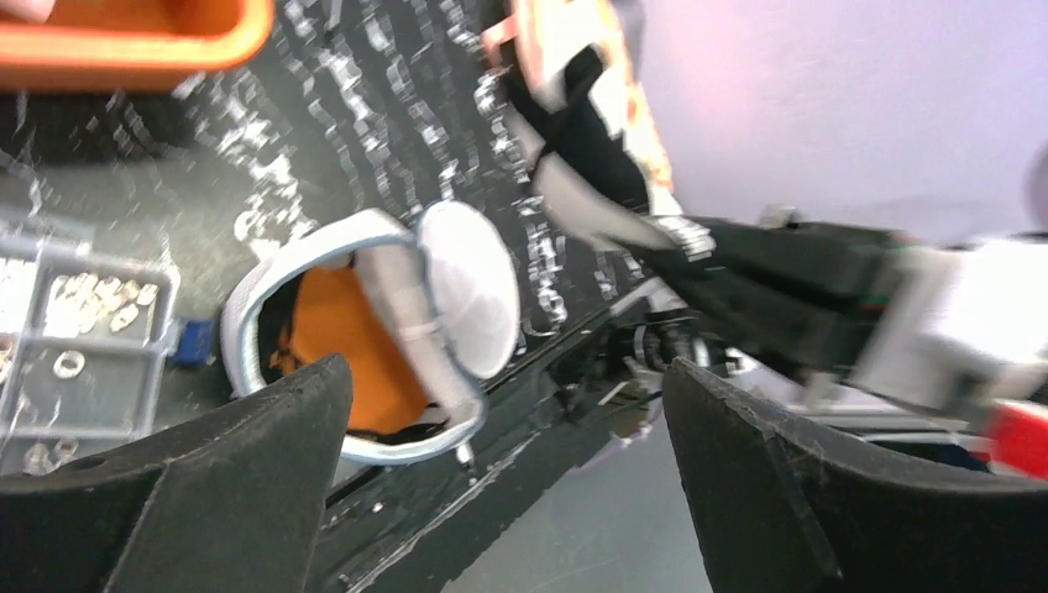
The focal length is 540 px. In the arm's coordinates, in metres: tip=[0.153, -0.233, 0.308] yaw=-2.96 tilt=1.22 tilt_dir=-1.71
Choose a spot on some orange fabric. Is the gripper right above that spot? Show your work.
Orange fabric: pixel (336, 326)
Spot straight below the gripper: (236, 399)
Gap right in the image ≈ 0.054 m
Gap up in the image ≈ 0.053 m
Image right, in the arm's axes = (cos(yaw), sin(yaw)) = (cos(-2.96), sin(-2.96)) = (-0.984, -0.181)
Image up, in the arm's axes = (-sin(yaw), cos(yaw)) = (0.181, -0.984)
Move = gap right · image right + gap up · image up = 0.054 · (-0.984, -0.181) + 0.053 · (0.181, -0.984) = (-0.044, -0.062) m
Target = tip + move = (0.153, -0.233) + (-0.044, -0.062) = (0.109, -0.295) m
Distance to move = √((-0.044)² + (-0.062)²) = 0.076 m
Lined up (within 0.02 m)? 0.076 ≥ 0.02, so no
